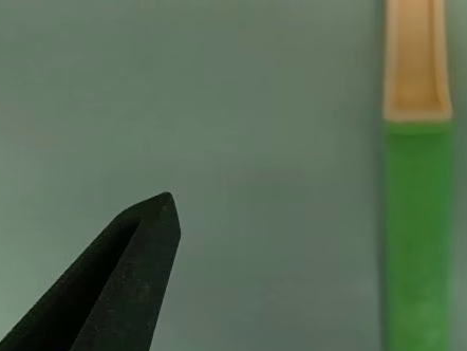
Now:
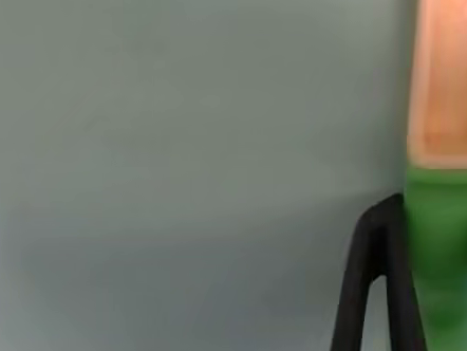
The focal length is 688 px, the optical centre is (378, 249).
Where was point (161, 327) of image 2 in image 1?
[196, 275]
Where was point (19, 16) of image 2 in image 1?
[69, 50]
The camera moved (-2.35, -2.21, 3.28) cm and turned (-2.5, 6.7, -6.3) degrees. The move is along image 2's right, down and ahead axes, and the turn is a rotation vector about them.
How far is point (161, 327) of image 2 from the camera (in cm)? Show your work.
In image 1: (196, 275)
Lens distortion: small
Without the rotation = (196, 275) rotated by (2.5, -6.7, 6.3) degrees = (107, 220)
Disparity in y = 220 - 327 = -107 px
Pixels from centre = 220 - 249 = -29 px
Depth = (focal length · move down - pixels from centre · move ahead) / disparity = (688 · (-2.21) - (-29) · 3.28) / (-107) = (-1520.48 - (-95.12)) / (-107) = -1425.36 / (-107) = 13.3 cm
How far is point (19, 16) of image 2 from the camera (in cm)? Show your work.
In image 1: (69, 50)
Lens distortion: small
Without the rotation = (69, 50) rotated by (2.5, -6.7, 6.3) degrees = (-11, -36)
Disparity in y = -36 - 16 = -52 px
Pixels from centre = -36 - 249 = -285 px
Depth = (focal length · move down - pixels from centre · move ahead) / disparity = (688 · (-2.21) - (-285) · 3.28) / (-52) = (-1520.48 - (-934.8)) / (-52) = -585.68 / (-52) = 11.3 cm
